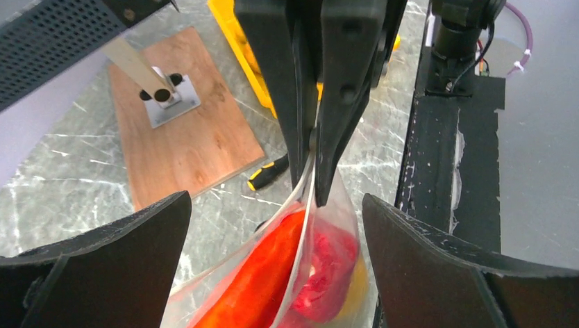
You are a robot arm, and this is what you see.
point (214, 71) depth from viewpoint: 23.8 in
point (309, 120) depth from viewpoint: 6.1 in
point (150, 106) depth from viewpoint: 22.8 in
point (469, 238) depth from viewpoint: 14.1 in
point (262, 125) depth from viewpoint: 20.5 in
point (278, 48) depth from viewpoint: 4.8 in
